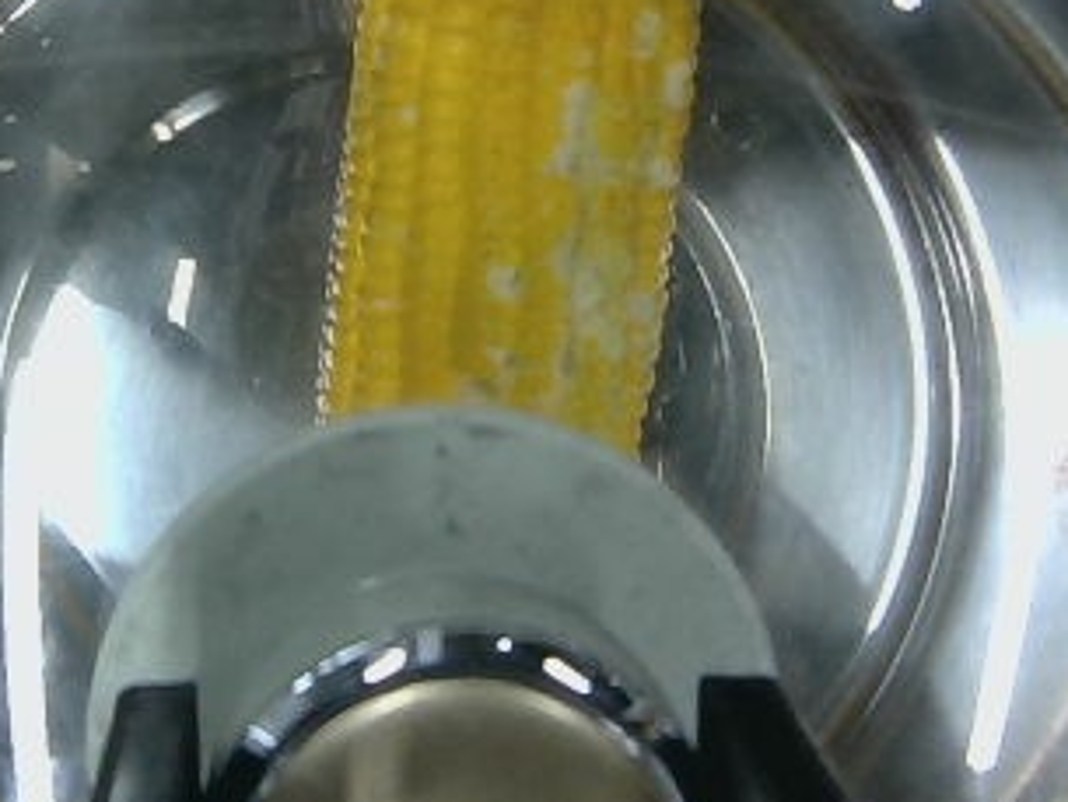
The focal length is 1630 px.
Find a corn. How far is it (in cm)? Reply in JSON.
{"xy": [523, 8], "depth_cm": 22.8}
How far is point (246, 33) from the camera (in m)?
0.276
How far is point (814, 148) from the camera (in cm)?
27.1
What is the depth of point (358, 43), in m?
0.245
